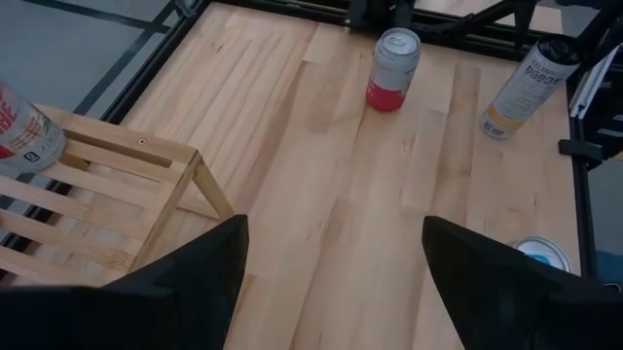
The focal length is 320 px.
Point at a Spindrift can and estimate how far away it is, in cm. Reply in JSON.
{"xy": [550, 63], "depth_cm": 38.0}
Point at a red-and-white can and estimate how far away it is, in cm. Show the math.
Position in the image: (399, 44)
Opposite edges: (385, 111), (402, 29)
Size in the image = sqrt((402 - 385)^2 + (111 - 29)^2) = 84 px
Physical size: about 12.6 cm
Depth = focal length * physical size / size in the image = 320 * 12.6 / 84 = 48.0 cm
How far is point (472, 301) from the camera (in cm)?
8.0
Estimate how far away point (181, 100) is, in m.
0.55
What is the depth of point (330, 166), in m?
0.49
